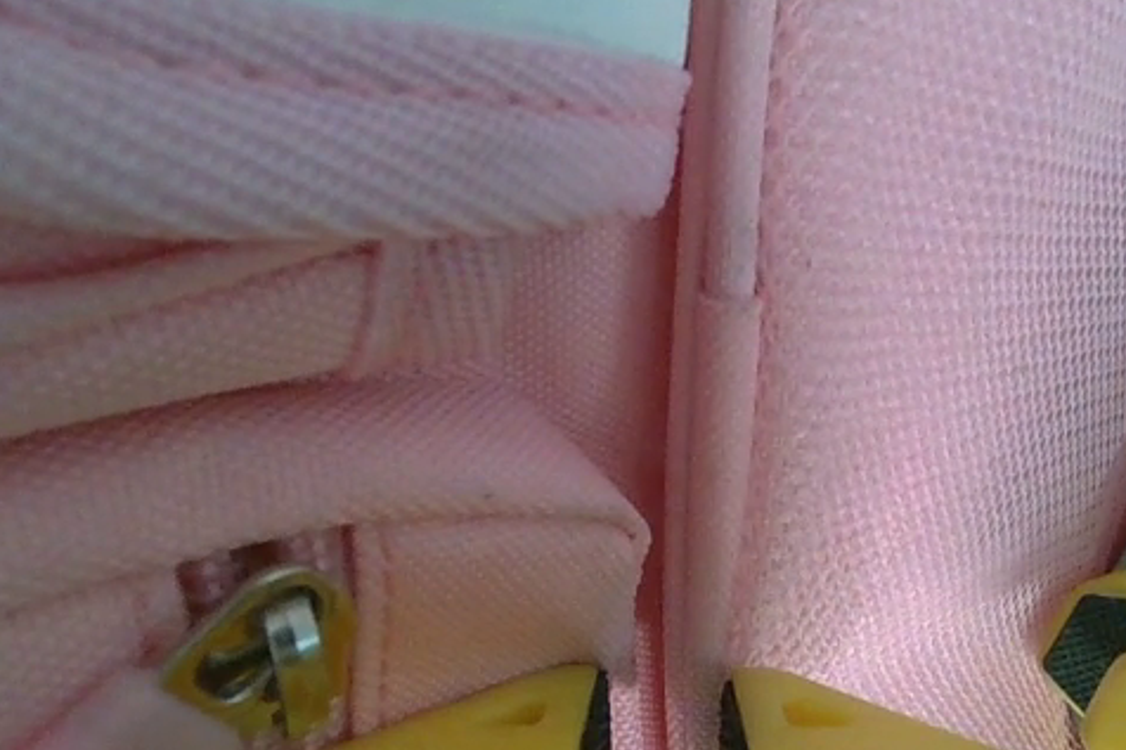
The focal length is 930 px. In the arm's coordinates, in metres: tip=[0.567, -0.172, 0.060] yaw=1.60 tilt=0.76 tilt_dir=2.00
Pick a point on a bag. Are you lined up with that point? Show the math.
Bag: at (360, 304)
Spot straight below the gripper: (666, 709)
Gap right in the image: about -0.032 m
Gap up in the image: about 0.044 m
Image right, in the arm's axes = (cos(yaw), sin(yaw)) = (cos(1.60), sin(1.60)) = (-0.029, 1.000)
Image up, in the arm's axes = (-sin(yaw), cos(yaw)) = (-1.000, -0.029)
Move = gap right * image right + gap up * image up = -0.032 * (-0.029, 1.000) + 0.044 * (-1.000, -0.029) = (-0.043, -0.033) m
New position = tip + move = (0.567, -0.172) + (-0.043, -0.033) = (0.524, -0.205) m
Length of the move = sqrt((-0.043)^2 + (-0.033)^2) = 0.054 m
Lined up (within 0.02 m)? 0.054 >= 0.02, so no
